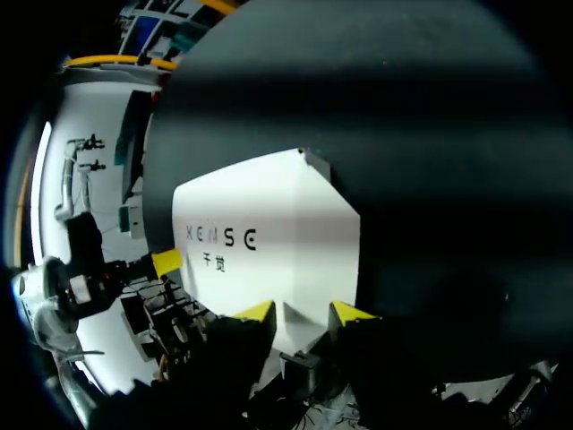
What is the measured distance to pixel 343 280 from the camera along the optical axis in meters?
0.106

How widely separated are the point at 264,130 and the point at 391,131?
121 millimetres

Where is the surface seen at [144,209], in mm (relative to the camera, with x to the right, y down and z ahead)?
(-545, -73, 491)

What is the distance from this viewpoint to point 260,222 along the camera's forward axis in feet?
0.394

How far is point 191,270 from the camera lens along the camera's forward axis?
195 mm

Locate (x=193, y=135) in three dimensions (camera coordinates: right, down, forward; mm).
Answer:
(-177, -158, 250)

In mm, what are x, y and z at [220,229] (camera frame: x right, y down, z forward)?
(-65, 0, 146)

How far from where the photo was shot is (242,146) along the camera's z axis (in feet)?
0.612

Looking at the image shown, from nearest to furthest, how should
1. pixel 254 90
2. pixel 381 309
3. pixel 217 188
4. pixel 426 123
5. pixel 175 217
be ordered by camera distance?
pixel 426 123, pixel 381 309, pixel 217 188, pixel 254 90, pixel 175 217

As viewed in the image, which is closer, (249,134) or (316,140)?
(316,140)

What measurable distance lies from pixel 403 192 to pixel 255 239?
0.106 m

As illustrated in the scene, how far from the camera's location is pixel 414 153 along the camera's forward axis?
0.337 feet

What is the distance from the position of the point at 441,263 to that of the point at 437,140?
0.085 metres

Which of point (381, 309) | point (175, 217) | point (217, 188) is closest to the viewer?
point (381, 309)

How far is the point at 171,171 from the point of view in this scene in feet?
1.022

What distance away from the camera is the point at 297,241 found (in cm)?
10.9

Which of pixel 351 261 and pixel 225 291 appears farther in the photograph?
pixel 225 291

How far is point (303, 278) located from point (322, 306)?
0.076 ft

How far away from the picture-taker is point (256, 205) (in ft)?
0.396

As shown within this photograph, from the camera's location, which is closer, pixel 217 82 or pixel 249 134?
pixel 249 134

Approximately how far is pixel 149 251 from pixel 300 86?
68.0 centimetres

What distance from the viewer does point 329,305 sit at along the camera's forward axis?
0.356ft

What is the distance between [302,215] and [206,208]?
103 mm
